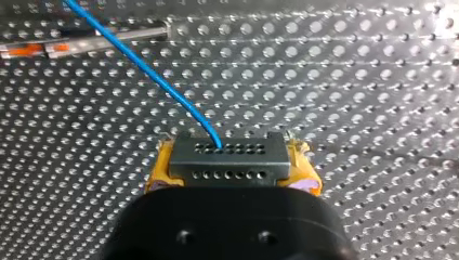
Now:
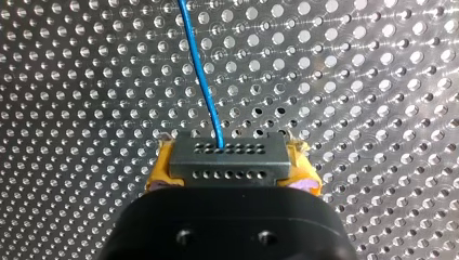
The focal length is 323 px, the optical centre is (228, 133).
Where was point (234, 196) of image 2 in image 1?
on the gripper
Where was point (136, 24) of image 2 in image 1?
[131, 160]
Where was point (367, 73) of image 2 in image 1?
hidden
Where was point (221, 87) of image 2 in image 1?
hidden
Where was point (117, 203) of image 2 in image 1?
out of view
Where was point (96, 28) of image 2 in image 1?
[100, 158]
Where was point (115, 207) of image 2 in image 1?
out of view
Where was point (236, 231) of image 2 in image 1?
on the gripper
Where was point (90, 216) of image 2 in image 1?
out of view
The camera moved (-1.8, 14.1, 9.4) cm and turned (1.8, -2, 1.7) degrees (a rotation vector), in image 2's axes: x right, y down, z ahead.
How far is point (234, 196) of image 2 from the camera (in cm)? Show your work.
Same point in image 1: it moves with the camera, so can't triangulate
Depth ≈ 8.7 cm
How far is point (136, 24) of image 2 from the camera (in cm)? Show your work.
Same point in image 1: (131, 160)
Lens distortion: small
Corrected for the turn = (131, 160) rotated by (-1.8, 2, -1.7) degrees = (144, 173)
Shift in y = 173 - 24 = 149 px
Pixels from centre = 173 - 133 = 40 px
Depth = (focal length · move down - pixels from centre · move ahead) / shift = (323 · 14.1 - 40 · 9.4) / 149 = (4554.3 - 376) / 149 = 4178.3 / 149 = 28.0 cm
